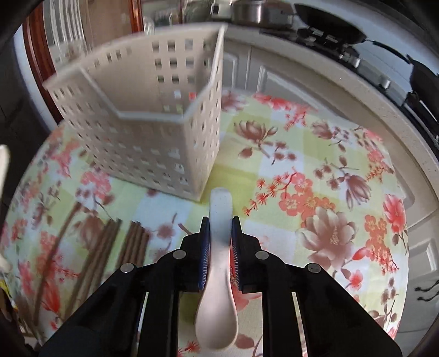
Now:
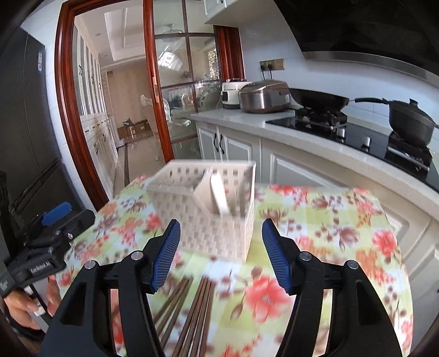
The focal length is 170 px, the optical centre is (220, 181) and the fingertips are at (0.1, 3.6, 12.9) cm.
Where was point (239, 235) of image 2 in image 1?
[177, 147]
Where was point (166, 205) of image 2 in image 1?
[70, 104]
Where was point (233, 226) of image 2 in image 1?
[165, 132]
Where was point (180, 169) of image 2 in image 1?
[110, 55]
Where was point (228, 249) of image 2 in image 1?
[166, 175]
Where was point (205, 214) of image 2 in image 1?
[109, 107]
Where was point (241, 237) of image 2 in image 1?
[183, 152]
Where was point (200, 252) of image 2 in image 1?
[134, 180]
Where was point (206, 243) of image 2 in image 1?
[132, 163]
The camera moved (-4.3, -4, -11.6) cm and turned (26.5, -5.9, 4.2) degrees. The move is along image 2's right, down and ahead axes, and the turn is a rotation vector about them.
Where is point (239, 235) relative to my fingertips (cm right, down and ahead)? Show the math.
Same point in image 1: (177, 147)
Lens distortion: small
Without the rotation = (177, 147) rotated by (-26.5, 5.9, -4.2) degrees = (195, 230)
Disparity in x = 195 − 239 = -44 px
Pixels from centre = 195 − 220 = -25 px
Depth = (focal length × move right − pixels from centre × move ahead) ÷ disparity = (170 × (-4.3) − (-25) × (-11.6)) ÷ (-44) = (-731 − 290) ÷ (-44) = -1021 ÷ (-44) = 23.2 cm
Right of the camera ≈ 2.6 cm
Down from the camera ≈ 7.6 cm
From the fingertips = (right, down, depth) − fingertips = (2.6, 7.6, 23.2) − (0.1, 3.6, 12.9) = (2.5, 4.0, 10.3) cm
Between the fingers? no
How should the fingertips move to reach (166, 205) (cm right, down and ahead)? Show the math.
Same point in image 1: (70, 104)
Lens distortion: too large to triangulate
Depth by eye ≈ 23.7 cm
Right of the camera ≈ -7.9 cm
Down from the camera ≈ 3.4 cm
From the fingertips = (right, down, depth) − fingertips = (-7.9, 3.4, 23.7) − (0.1, 3.6, 12.9) = (-8.0, -0.2, 10.8) cm
Between the fingers? no
